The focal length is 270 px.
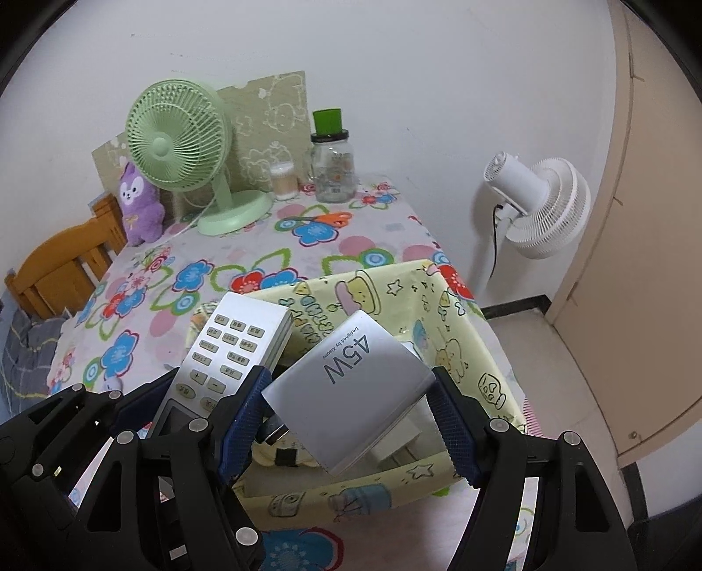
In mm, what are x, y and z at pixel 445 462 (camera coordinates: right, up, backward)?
(47, -78, -107)

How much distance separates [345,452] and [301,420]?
0.020 metres

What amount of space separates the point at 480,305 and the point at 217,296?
106.7 cm

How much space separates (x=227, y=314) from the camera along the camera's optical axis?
0.139m

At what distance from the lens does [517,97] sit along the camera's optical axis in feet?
1.525

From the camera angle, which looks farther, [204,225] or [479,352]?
[204,225]

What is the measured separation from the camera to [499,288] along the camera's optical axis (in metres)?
1.034

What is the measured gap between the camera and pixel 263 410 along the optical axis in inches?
4.15

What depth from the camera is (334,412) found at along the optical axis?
9.3 centimetres

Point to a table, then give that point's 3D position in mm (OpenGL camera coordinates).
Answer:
(246, 251), at (-170, 82, -420)

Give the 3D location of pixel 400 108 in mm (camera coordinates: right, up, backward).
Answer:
(118, 444, -501)

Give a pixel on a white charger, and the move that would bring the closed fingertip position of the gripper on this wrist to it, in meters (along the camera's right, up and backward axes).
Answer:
(349, 387), offset (-0.001, 0.004, 0.031)

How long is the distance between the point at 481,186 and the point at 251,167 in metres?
0.623

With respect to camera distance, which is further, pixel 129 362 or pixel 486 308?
pixel 486 308

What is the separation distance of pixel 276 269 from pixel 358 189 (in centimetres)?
29.1

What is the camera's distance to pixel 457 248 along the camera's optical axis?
0.817 metres

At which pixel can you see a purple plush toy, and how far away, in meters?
[141, 207], 0.456 meters

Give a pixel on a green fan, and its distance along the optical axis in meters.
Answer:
(189, 154), 0.324 meters

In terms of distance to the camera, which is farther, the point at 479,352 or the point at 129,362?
the point at 129,362

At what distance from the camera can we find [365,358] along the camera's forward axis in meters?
0.104

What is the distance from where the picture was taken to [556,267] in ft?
3.114
